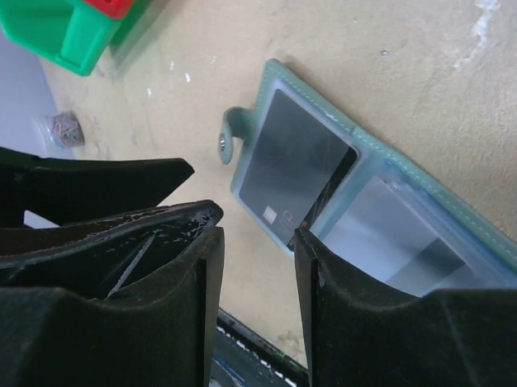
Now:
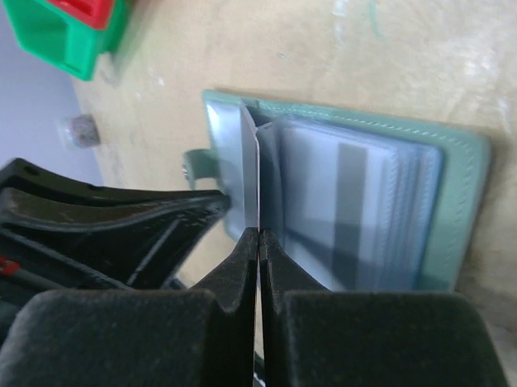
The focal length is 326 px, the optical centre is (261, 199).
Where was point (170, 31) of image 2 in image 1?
[208, 21]
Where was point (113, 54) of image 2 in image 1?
[116, 47]
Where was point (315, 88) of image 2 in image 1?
[432, 90]
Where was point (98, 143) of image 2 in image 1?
[82, 142]
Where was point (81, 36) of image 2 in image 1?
[88, 25]
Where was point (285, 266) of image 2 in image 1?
on the gripper
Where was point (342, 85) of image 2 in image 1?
[476, 87]
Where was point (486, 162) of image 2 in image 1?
out of view
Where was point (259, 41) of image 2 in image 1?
[352, 35]
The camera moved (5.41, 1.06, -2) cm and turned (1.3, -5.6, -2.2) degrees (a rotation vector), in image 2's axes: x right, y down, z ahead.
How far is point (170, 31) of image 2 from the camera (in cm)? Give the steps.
Match in image 1: (208, 21)
Lens distortion: small
With the camera's turn undone = (208, 21) rotated by (-1.3, 5.6, 2.2) degrees = (247, 31)
Shift in x = 247 - 170 = 77 px
Pixels from centre = 247 - 261 = -14 px
Depth = (focal length * move right - pixels from centre * move ahead) / shift = (326 * 5.41 - (-14) * (-2)) / 77 = (1763.66 - 28) / 77 = 1735.66 / 77 = 22.5 cm
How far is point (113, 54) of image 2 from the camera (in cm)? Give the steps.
Match in image 1: (116, 47)
Lens distortion: small
With the camera's turn undone = (116, 47) rotated by (-1.3, 5.6, 2.2) degrees = (159, 57)
Shift in x = 159 - 113 = 46 px
Pixels from centre = 159 - 261 = -102 px
Depth = (focal length * move right - pixels from centre * move ahead) / shift = (326 * 5.41 - (-102) * (-2)) / 46 = (1763.66 - 204) / 46 = 1559.66 / 46 = 33.9 cm
